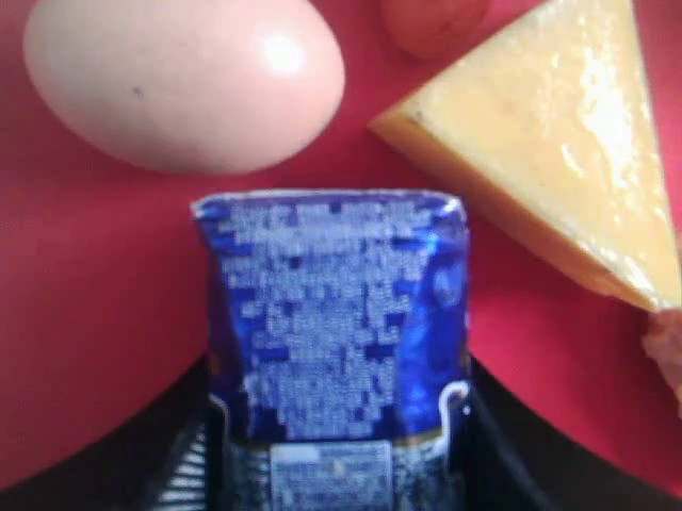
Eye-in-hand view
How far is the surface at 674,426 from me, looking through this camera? Roughly 0.143 meters.
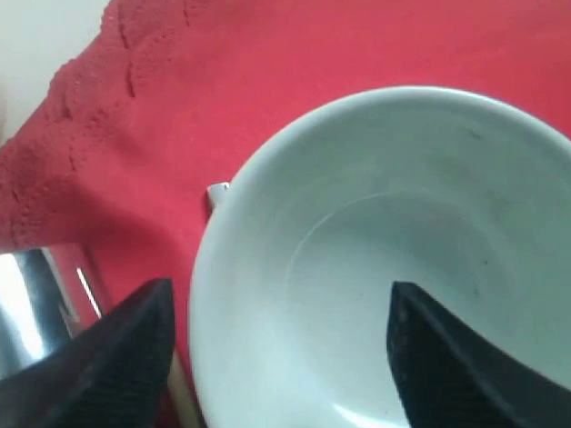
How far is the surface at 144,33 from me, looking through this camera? Roughly 0.182 meters.
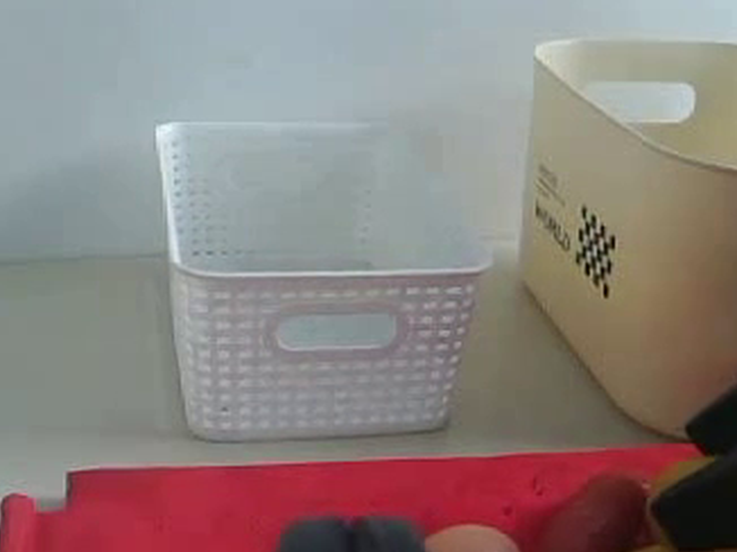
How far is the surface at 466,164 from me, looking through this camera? Roughly 0.732 meters.
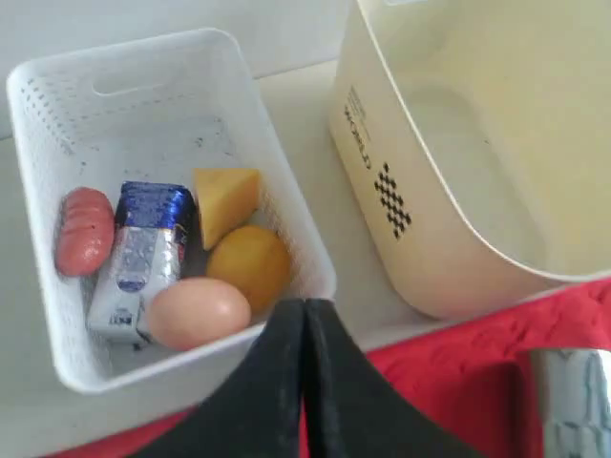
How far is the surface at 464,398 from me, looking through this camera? Roughly 0.326 meters.
